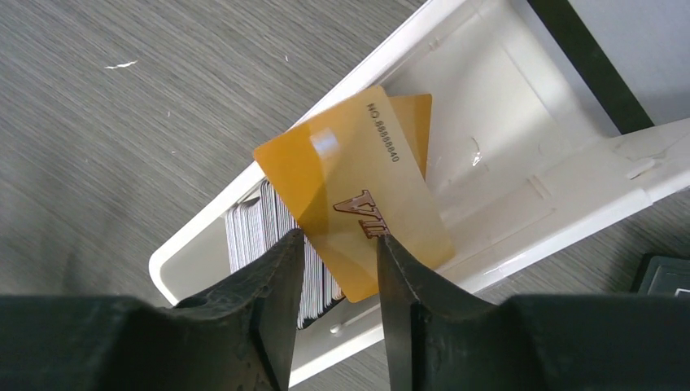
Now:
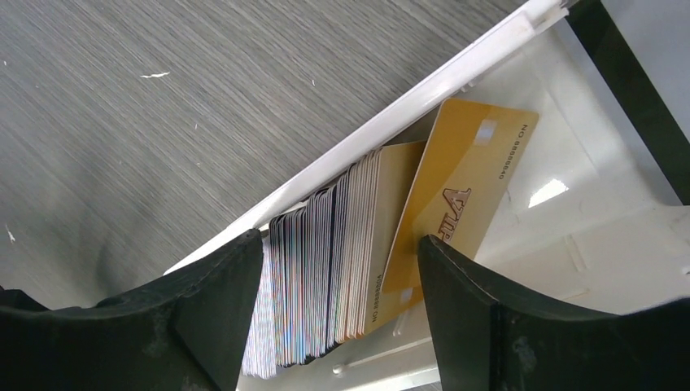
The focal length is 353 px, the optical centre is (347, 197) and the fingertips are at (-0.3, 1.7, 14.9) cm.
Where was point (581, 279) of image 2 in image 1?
[547, 203]
